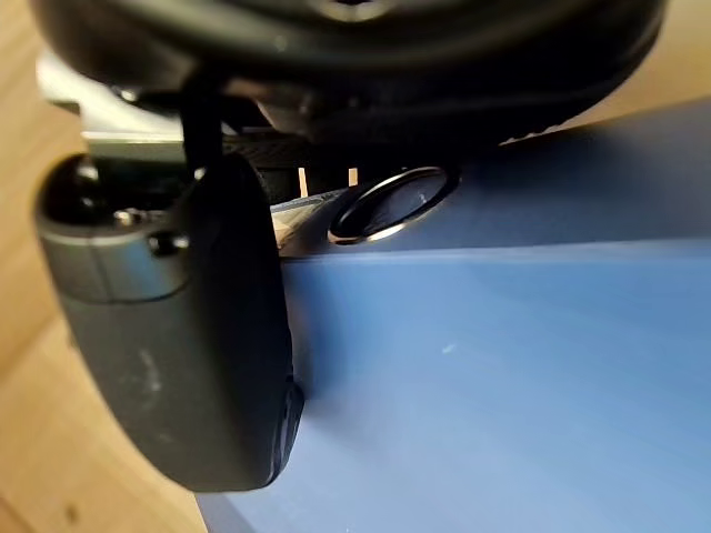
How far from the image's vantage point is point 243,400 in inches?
2.50

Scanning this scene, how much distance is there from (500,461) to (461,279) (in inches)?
1.74

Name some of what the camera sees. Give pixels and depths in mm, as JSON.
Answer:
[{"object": "blue folder", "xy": [500, 366], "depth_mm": 64}]

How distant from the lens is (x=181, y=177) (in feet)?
0.171

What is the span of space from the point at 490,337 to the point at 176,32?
0.216 ft

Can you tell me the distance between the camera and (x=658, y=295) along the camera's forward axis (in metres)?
0.038

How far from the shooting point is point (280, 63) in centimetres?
4.4

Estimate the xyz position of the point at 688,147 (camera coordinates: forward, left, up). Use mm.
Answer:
(54, -54, 20)

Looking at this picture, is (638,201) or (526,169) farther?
(526,169)

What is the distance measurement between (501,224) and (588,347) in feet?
0.076

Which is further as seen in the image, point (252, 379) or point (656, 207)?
point (252, 379)

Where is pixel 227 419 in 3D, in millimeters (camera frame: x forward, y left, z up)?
(62, 25, -27)

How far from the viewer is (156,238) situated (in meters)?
0.045

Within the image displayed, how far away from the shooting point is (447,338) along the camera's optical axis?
0.068m

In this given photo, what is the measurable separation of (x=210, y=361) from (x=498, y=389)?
0.177 ft

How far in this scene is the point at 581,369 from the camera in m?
0.055

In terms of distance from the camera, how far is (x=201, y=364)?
0.055m
